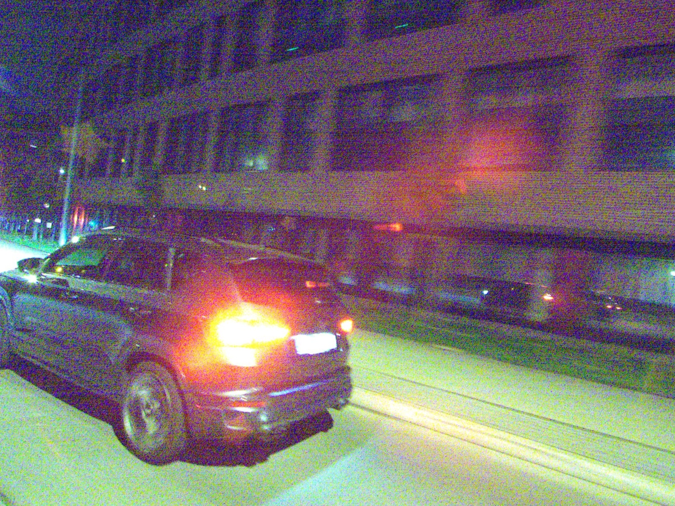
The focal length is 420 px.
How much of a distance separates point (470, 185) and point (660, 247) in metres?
5.04

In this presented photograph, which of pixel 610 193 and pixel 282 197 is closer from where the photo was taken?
pixel 610 193

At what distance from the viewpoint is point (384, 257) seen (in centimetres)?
1694

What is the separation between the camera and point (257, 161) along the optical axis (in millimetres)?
20877

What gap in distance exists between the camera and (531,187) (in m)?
10.8

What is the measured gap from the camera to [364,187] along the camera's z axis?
540 inches

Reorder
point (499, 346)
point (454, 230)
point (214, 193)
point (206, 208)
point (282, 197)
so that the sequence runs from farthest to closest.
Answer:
point (206, 208) > point (214, 193) > point (282, 197) > point (454, 230) > point (499, 346)

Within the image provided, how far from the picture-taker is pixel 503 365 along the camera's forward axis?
711 centimetres

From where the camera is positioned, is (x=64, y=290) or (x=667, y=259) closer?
(x=64, y=290)

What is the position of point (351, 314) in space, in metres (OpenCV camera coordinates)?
(0.10, 0.43, 3.05)

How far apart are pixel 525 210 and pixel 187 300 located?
10.0 meters

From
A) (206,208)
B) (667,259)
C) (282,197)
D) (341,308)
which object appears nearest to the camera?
(341,308)

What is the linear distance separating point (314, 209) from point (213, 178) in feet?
20.4

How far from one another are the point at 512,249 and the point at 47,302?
1355cm

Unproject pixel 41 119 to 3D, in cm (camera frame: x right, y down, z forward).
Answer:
(-4099, -1782, 5837)

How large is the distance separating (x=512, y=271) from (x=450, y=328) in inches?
215

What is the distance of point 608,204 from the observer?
9893 millimetres

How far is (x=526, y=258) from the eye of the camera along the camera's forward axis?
13.9m

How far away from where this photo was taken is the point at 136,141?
24.5m

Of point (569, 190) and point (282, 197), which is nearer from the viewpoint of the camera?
point (569, 190)

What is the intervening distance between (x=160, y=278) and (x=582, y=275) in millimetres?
11705

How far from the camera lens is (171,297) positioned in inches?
114

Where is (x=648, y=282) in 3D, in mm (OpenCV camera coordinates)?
(9124, 833, 12139)
